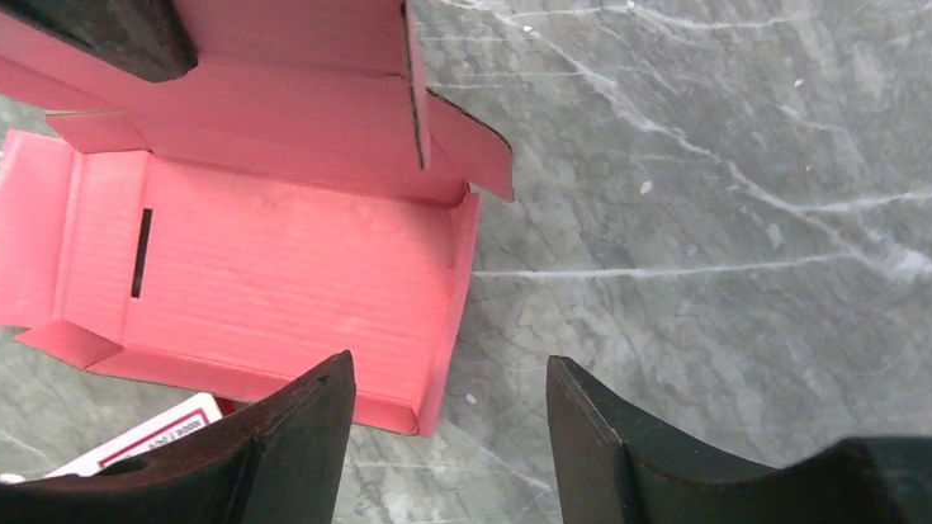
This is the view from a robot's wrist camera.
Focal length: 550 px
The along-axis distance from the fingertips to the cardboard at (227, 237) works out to 74 mm.
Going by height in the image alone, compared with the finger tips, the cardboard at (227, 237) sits higher.
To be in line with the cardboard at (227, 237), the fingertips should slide 89 mm left.
